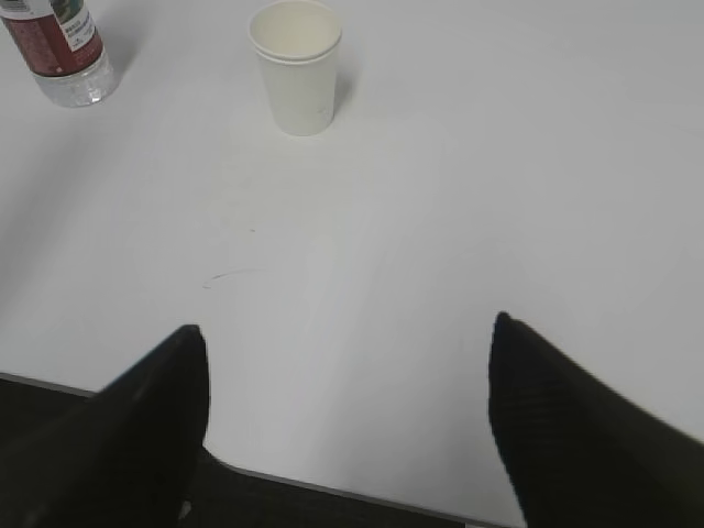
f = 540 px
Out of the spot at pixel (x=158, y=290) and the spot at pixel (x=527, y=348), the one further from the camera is the spot at pixel (x=158, y=290).
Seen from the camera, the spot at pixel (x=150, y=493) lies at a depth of 88mm.
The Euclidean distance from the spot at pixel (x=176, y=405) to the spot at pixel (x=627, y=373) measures 342mm.
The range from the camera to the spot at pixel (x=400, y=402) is 347mm.
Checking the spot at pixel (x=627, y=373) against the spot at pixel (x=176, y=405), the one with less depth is the spot at pixel (x=176, y=405).
